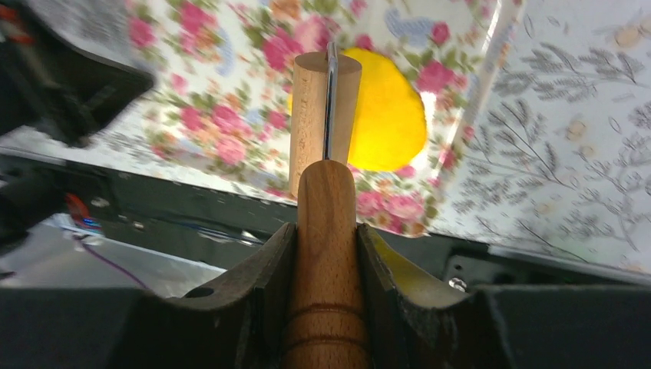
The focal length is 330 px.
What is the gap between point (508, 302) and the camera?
3.3 centimetres

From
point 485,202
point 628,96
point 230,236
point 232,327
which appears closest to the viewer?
point 232,327

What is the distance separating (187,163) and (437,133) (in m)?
0.26

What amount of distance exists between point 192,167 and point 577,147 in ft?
1.15

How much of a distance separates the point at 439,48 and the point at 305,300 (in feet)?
0.67

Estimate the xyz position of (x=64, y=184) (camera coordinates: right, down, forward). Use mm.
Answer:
(-352, -5, 437)

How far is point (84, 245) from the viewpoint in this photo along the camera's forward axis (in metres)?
0.51

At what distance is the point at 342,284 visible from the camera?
105mm

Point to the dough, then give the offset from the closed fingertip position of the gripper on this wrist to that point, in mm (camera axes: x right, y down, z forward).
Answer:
[391,123], offset (50, -69, 110)

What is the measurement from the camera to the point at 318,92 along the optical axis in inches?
6.94

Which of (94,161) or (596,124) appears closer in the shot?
(596,124)

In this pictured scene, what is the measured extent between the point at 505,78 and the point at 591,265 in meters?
0.18

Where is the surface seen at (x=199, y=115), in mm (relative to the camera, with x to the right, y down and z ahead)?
(-125, -70, 322)

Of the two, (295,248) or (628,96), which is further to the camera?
(628,96)

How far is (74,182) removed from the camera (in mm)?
430

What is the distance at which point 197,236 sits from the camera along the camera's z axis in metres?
0.41

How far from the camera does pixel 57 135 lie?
23.2 centimetres

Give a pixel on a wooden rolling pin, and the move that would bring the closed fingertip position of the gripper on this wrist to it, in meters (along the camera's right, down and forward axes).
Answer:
(321, 98), offset (-0.003, -0.067, 0.029)

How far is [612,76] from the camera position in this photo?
21.3 centimetres
